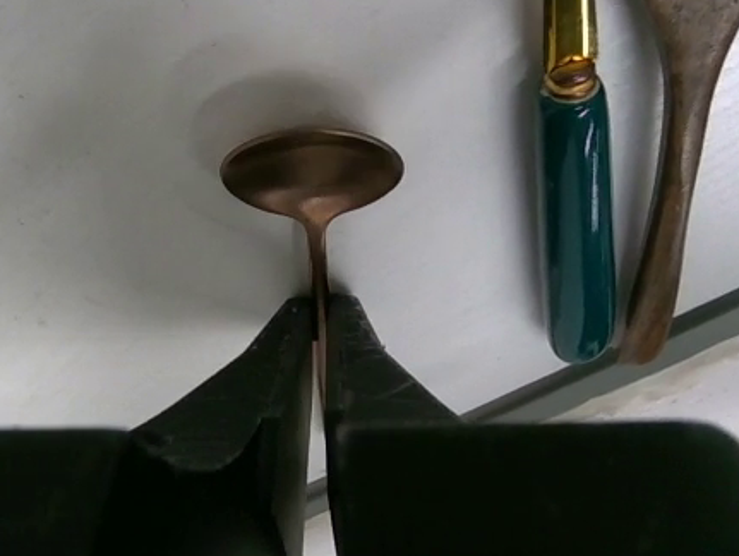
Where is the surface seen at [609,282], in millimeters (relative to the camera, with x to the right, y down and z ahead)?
(49, 1, 139)

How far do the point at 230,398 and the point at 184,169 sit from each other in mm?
42

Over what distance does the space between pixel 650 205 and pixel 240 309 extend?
0.09 m

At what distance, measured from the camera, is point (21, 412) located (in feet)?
0.54

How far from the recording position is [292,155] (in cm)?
10.5

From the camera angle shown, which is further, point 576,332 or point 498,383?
point 498,383

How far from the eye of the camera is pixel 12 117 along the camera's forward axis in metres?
0.10

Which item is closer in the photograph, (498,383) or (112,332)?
(112,332)

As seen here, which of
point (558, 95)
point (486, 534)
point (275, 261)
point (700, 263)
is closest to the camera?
point (486, 534)

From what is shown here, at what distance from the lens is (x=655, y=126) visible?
11.7cm

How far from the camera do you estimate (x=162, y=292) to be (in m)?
0.14

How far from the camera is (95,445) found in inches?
1.36

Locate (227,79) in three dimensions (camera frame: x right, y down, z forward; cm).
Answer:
(-2.1, -2.9, 9.7)

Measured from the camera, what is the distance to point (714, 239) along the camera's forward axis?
14.8 cm

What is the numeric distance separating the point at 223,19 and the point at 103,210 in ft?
0.14

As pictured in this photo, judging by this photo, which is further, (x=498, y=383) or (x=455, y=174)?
(x=498, y=383)

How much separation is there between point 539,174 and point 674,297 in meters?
0.06

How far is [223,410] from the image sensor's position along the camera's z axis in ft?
0.27

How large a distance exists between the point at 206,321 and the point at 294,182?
0.161 ft

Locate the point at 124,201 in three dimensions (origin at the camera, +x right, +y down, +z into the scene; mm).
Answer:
(-42, -13, 113)

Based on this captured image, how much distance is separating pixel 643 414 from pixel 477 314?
82 millimetres

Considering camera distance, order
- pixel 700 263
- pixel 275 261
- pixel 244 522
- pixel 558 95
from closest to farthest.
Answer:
pixel 244 522 < pixel 558 95 < pixel 275 261 < pixel 700 263

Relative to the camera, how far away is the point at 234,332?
0.489ft
